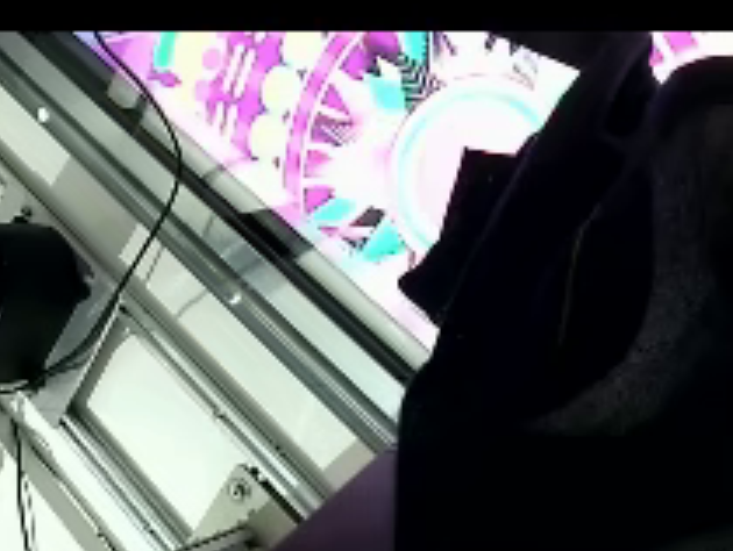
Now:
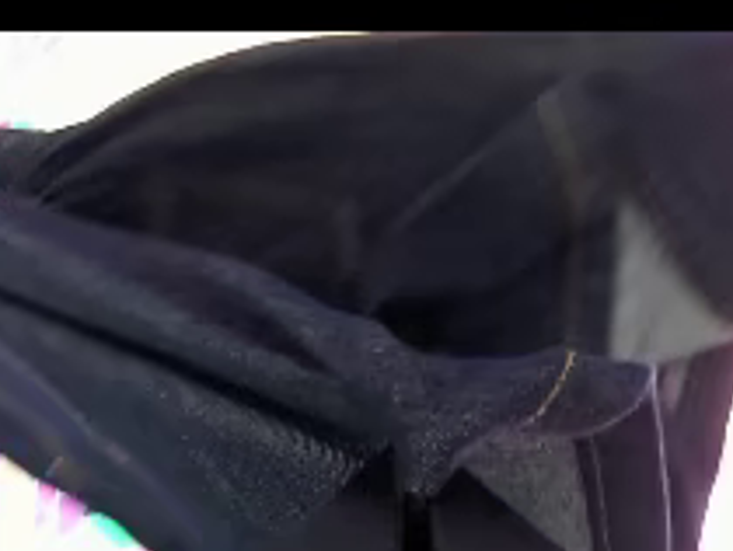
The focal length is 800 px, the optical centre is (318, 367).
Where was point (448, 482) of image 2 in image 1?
on the gripper
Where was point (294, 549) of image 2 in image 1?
on the gripper
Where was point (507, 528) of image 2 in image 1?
on the gripper
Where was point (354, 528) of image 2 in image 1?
on the gripper
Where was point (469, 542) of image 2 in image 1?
on the gripper
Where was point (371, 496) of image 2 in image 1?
on the gripper
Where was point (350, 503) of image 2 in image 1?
on the gripper
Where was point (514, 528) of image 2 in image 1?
on the gripper
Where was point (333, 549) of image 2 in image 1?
on the gripper
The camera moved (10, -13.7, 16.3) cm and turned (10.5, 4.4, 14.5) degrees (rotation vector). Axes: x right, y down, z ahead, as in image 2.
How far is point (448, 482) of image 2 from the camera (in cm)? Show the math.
Match in image 1: it moves with the camera, so can't triangulate
Depth by eye ≈ 14.4 cm
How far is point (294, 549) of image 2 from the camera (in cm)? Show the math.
Match in image 1: it moves with the camera, so can't triangulate
Depth by eye ≈ 11.6 cm
